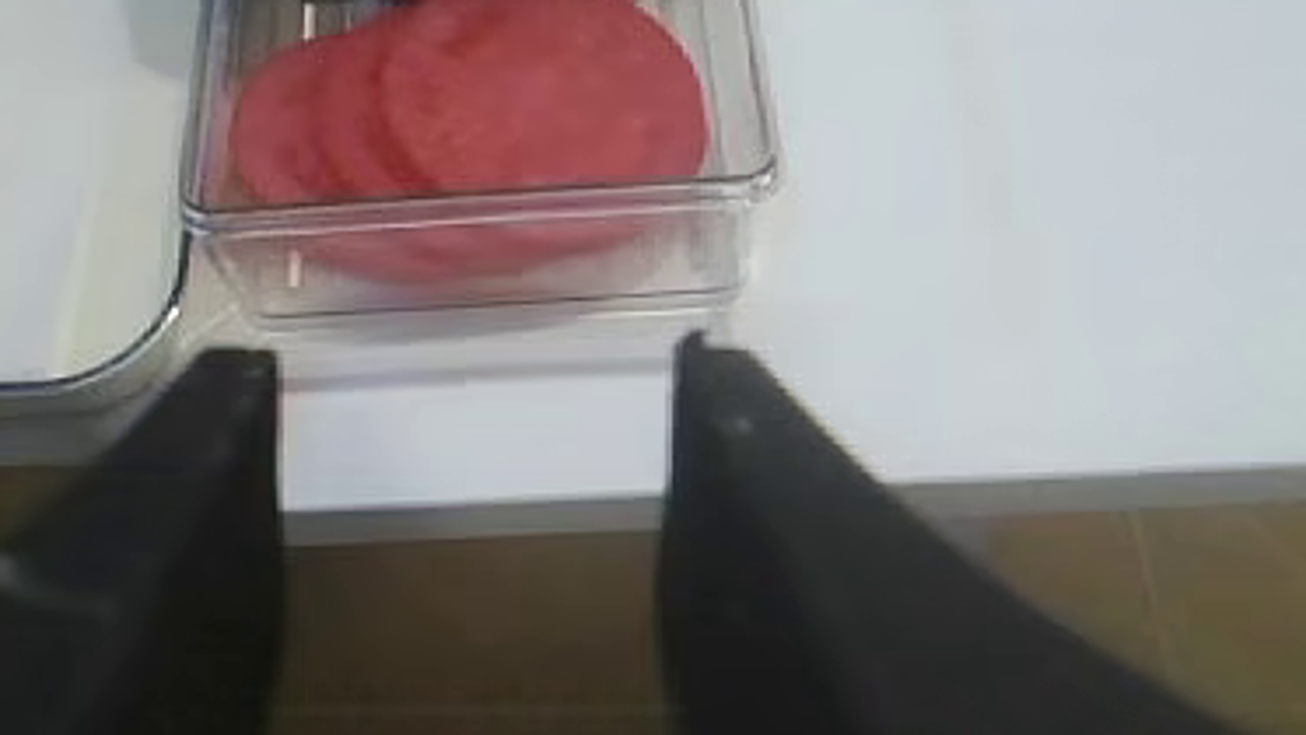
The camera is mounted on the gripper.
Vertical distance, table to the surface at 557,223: 3.1 cm
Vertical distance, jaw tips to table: 23.6 cm
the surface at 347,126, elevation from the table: 2.8 cm
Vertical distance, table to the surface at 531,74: 2.8 cm
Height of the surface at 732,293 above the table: 0.0 cm
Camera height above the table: 34.7 cm
